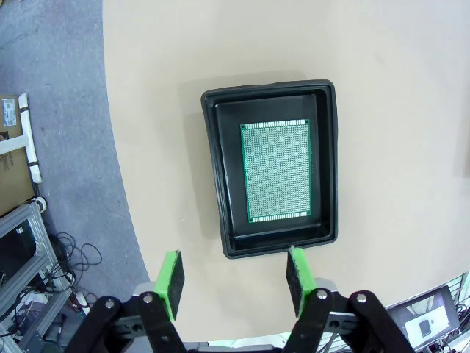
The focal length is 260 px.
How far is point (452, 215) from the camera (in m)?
0.343
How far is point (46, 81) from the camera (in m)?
1.011
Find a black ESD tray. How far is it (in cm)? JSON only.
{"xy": [232, 107], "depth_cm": 27.8}
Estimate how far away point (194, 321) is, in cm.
37.3
